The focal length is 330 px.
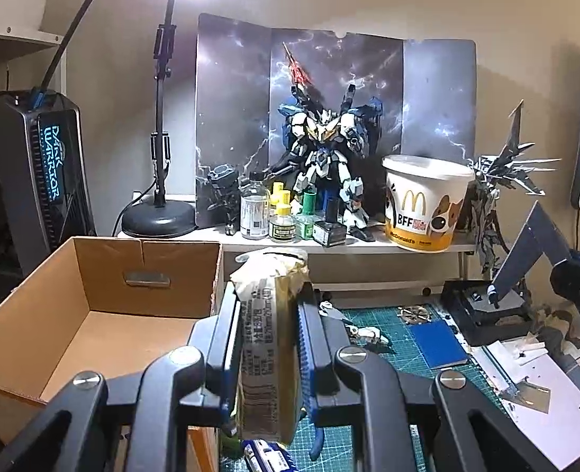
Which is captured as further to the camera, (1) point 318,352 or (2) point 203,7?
(2) point 203,7

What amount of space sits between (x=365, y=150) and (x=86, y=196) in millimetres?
551

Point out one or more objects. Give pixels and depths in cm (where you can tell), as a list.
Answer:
- mat (401,352): 50.7 cm
- open cardboard box (87,321): 49.9 cm
- robot model (325,162): 54.3 cm
- crumpled gold drink carton (269,353): 10.9 cm
- desk lamp (161,120)

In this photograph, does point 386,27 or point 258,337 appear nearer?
point 258,337

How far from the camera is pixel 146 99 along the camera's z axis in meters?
0.60

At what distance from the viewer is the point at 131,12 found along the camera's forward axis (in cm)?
51.5

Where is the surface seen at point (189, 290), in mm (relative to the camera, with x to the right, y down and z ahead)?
(-169, 95, 535)

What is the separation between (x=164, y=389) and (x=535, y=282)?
1117 millimetres

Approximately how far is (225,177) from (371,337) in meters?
0.35

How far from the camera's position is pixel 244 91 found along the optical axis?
1.856 ft

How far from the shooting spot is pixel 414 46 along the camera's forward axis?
569 mm

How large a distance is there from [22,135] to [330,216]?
52.6 centimetres

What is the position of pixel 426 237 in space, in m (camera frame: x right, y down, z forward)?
(0.234, 0.006, 0.526)

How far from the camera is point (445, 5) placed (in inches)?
21.75

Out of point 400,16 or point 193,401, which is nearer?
point 193,401

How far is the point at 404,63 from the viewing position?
0.60 metres

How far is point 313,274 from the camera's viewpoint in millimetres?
673

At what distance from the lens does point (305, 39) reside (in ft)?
1.88
